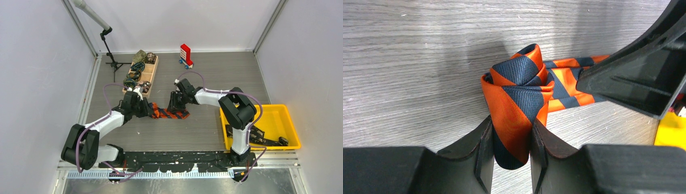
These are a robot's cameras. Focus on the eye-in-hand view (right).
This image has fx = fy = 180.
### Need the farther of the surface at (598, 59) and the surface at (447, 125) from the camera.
Farther: the surface at (598, 59)

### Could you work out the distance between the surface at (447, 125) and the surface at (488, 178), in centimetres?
Best guess: 6.2 cm.

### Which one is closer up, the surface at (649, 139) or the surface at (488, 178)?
Closer: the surface at (488, 178)

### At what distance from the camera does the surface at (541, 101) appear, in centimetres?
It's roughly 11.6 cm from the lens.

